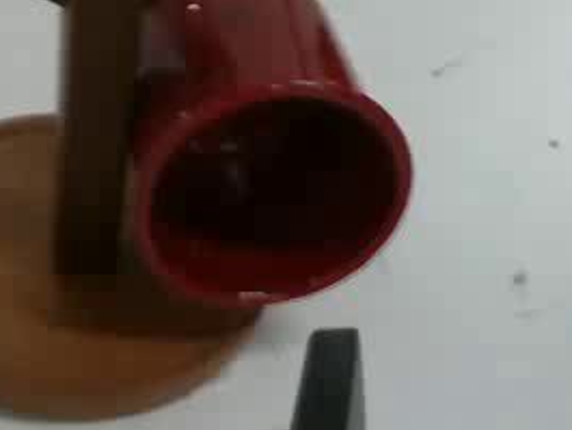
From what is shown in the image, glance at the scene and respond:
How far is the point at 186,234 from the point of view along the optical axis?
1.587ft

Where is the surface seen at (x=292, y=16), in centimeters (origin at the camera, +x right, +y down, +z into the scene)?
(0.2, -7.1, 46.5)

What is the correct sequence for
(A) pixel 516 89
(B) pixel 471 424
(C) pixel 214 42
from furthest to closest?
(A) pixel 516 89 → (B) pixel 471 424 → (C) pixel 214 42

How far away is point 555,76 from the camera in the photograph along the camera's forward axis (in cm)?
68.4

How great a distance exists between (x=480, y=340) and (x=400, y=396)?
4.9cm

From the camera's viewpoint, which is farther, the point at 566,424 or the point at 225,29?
the point at 566,424

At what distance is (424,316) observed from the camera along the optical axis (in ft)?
1.793

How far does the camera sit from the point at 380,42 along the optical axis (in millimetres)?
677

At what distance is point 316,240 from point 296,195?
2.7 cm

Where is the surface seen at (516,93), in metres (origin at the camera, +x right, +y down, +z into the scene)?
(0.119, -0.063, 0.665)

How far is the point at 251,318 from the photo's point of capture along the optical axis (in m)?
0.505

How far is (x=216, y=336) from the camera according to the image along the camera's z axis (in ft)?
1.629

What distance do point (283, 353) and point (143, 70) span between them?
0.130 metres

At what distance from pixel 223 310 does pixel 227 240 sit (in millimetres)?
30

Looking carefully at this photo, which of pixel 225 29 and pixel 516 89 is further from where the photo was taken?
pixel 516 89

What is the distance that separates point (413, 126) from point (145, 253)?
0.723 feet

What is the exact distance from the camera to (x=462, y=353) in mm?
536

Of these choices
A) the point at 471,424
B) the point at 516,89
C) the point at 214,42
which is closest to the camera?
the point at 214,42

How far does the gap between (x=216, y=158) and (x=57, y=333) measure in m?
0.090

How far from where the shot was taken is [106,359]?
0.483 m

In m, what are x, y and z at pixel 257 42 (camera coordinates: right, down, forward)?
(-0.009, -0.059, 0.445)

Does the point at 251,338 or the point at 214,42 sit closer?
the point at 214,42

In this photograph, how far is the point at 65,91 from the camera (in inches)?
17.46
